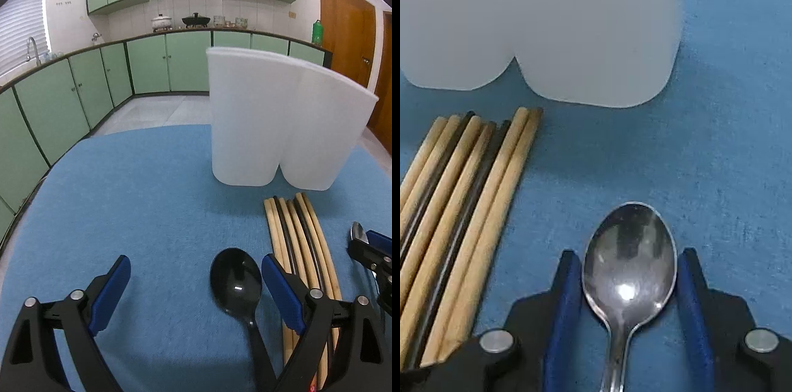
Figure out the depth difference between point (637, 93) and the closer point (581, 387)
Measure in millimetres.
52 millimetres
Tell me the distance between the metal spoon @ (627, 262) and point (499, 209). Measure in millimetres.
50 millimetres
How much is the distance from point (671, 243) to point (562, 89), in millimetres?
83 millimetres
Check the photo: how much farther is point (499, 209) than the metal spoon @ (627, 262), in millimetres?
21 millimetres
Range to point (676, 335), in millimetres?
116 millimetres
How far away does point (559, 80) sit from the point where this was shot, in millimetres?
168 millimetres
